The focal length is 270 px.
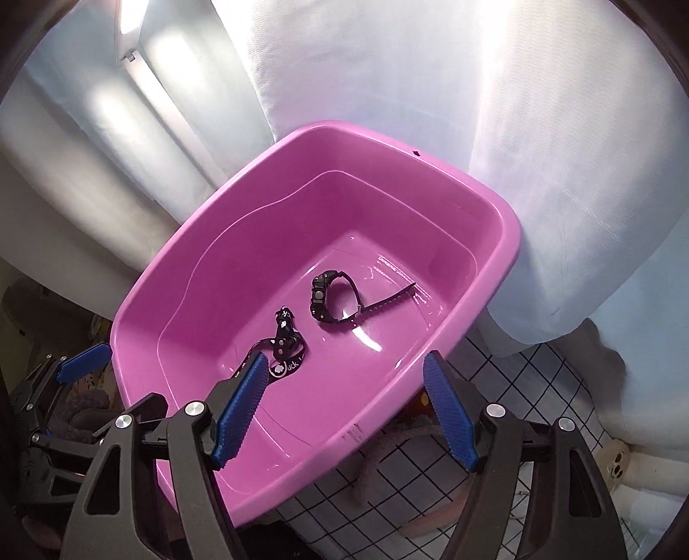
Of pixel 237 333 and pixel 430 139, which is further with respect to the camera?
pixel 237 333

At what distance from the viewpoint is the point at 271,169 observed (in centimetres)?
25.6

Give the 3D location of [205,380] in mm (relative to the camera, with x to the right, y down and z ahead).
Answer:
(-201, 124, 326)

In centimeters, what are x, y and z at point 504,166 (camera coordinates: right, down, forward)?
(10.8, -8.7, 14.3)

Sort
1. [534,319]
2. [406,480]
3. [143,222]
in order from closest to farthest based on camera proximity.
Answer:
[534,319] → [406,480] → [143,222]

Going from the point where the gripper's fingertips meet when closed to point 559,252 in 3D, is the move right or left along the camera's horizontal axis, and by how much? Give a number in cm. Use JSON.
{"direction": "right", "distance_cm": 13.0}

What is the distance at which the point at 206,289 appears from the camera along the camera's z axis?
0.963ft

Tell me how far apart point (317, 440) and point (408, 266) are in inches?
10.26

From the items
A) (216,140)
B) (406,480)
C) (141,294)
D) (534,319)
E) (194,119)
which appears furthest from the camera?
(216,140)

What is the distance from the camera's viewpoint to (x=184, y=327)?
0.970 feet

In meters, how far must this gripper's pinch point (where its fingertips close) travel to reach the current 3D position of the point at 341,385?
0.209

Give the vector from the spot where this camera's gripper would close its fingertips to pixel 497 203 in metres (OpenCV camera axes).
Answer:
(0.109, -0.103, 0.034)

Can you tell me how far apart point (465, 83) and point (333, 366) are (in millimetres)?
341

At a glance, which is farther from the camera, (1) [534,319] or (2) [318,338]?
(2) [318,338]

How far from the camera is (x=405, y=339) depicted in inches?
12.88

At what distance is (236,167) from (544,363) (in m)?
0.616

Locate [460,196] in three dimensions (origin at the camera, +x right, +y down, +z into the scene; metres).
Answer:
(0.091, -0.077, 0.187)

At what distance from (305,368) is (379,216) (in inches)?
8.57

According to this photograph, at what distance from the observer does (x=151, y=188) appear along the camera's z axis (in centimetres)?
32.9

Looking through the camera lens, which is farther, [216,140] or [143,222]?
[143,222]

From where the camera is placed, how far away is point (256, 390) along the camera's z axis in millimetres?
98

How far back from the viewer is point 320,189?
1.038ft

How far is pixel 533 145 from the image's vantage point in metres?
0.102

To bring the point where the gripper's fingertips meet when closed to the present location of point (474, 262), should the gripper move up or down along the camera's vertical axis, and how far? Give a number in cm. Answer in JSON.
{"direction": "up", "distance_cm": 6.5}

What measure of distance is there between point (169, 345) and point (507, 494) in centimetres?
36.0

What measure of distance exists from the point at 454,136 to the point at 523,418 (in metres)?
0.334

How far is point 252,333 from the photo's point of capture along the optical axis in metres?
0.380
